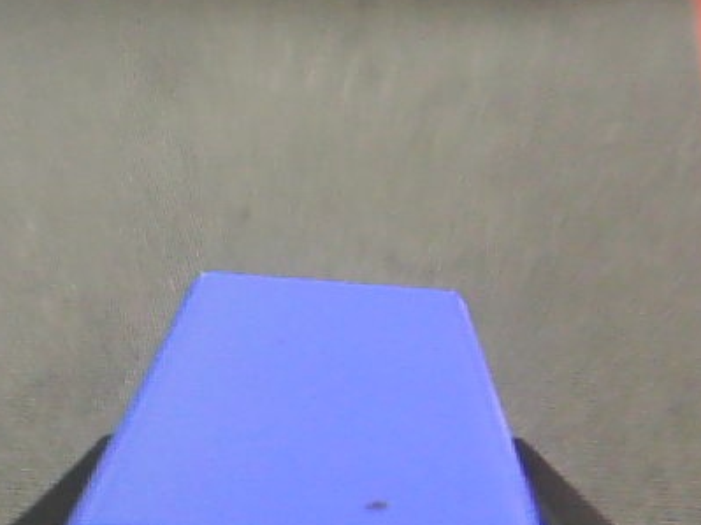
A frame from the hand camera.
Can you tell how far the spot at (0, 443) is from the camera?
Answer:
approx. 36 centimetres
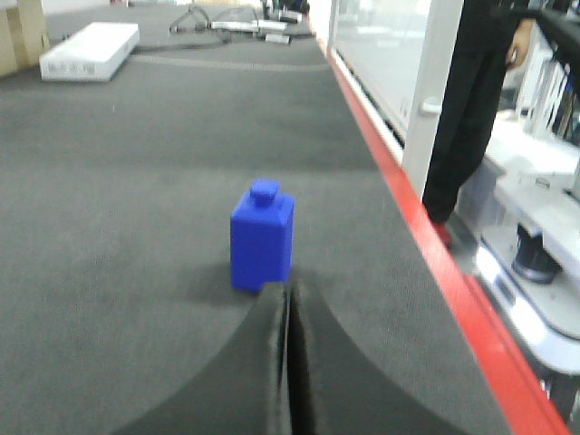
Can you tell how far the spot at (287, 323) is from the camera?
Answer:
approx. 10 centimetres
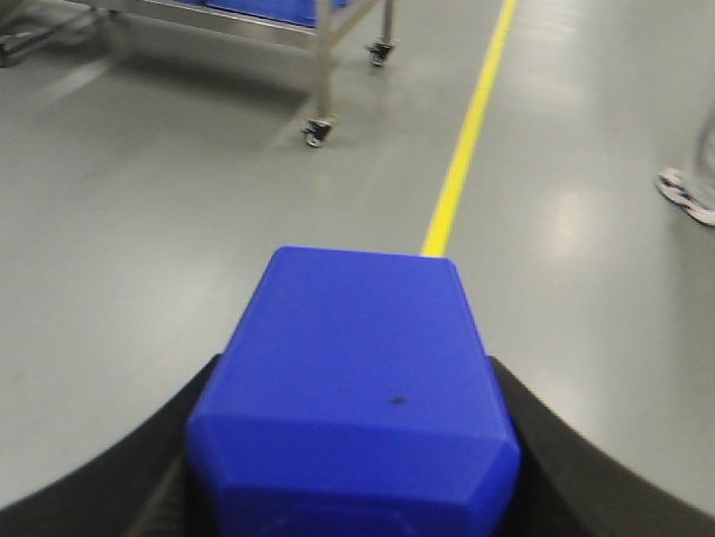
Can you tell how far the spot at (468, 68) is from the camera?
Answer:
approx. 260 centimetres
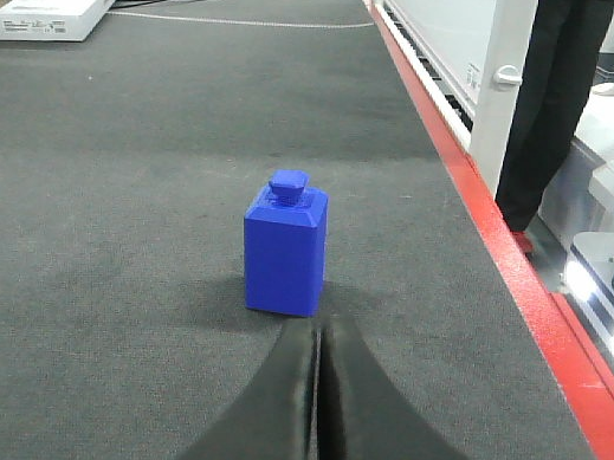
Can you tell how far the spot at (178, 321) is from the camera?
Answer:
approx. 37 centimetres
